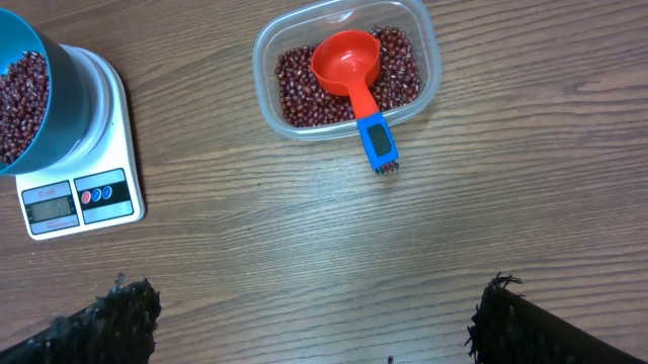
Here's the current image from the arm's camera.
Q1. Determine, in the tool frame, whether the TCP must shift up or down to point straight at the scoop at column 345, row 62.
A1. up

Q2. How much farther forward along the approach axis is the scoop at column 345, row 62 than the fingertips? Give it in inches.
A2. 11.0

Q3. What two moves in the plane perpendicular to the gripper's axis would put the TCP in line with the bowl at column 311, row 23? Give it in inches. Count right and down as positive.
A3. -0.4, -3.1

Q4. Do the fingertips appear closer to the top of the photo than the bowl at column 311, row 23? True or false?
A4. False

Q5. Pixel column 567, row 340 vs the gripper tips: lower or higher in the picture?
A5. Lower

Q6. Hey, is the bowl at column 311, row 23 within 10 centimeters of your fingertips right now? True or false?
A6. False

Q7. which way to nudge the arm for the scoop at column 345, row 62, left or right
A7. right

